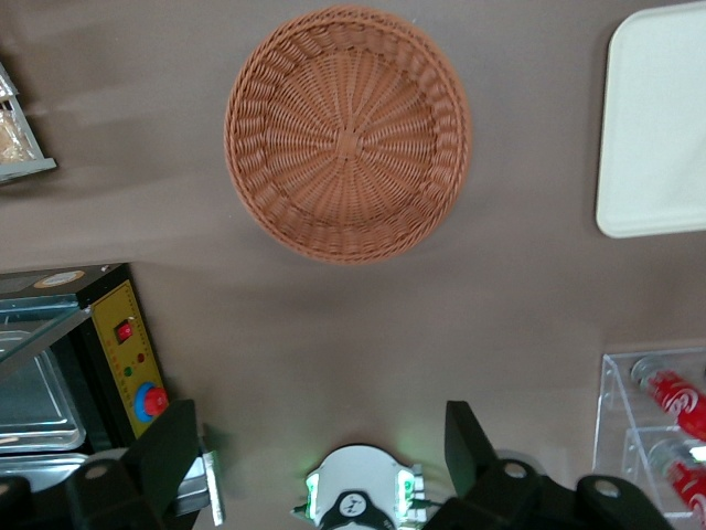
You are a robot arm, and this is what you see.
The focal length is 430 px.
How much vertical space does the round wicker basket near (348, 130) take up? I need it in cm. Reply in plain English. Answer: It's 5.7 cm tall.
